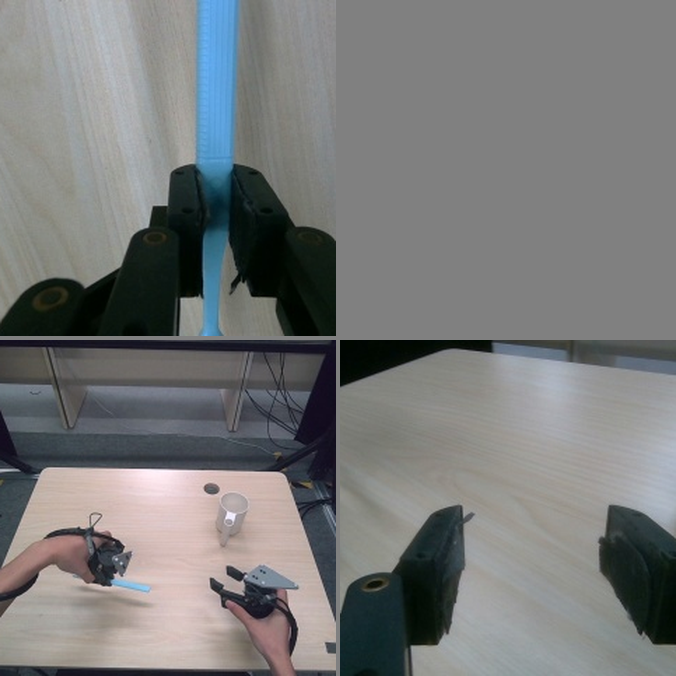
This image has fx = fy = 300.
[request] How far from the camera would you say the stick at (214, 126) is? Answer in a sentence.
[reply] The depth is 8.4 cm.
[request] How far would I have to move to get from the stick at (214, 126) to point (233, 304) in a straight line? Tell me briefly.
[reply] Straight line: 12.2 cm.
[request] Let me know whether point (161, 105) is farther from the camera than 10 cm. Reply YES or NO.
[reply] YES
